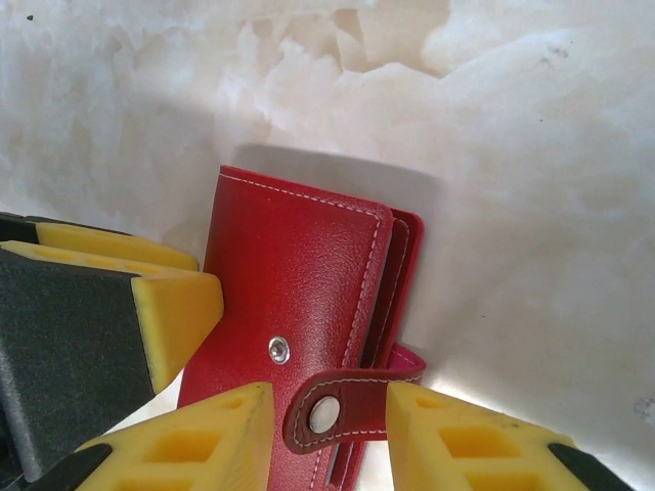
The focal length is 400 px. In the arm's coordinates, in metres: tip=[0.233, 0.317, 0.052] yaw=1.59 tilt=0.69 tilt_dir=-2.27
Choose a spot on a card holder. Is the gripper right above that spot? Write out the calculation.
Card holder: pixel (312, 263)
Spot straight below the gripper: (360, 382)
Gap right in the image ≈ -0.019 m
Gap up in the image ≈ 0.031 m
Image right, in the arm's axes = (cos(yaw), sin(yaw)) = (cos(1.59), sin(1.59)) = (-0.019, 1.000)
Image up, in the arm's axes = (-sin(yaw), cos(yaw)) = (-1.000, -0.019)
Move = gap right · image right + gap up · image up = -0.019 · (-0.019, 1.000) + 0.031 · (-1.000, -0.019) = (-0.031, -0.020) m
Target = tip + move = (0.233, 0.317) + (-0.031, -0.020) = (0.202, 0.297) m
Distance to move = √((-0.031)² + (-0.020)²) = 0.037 m
Lined up (within 0.02 m)? 0.037 ≥ 0.02, so no
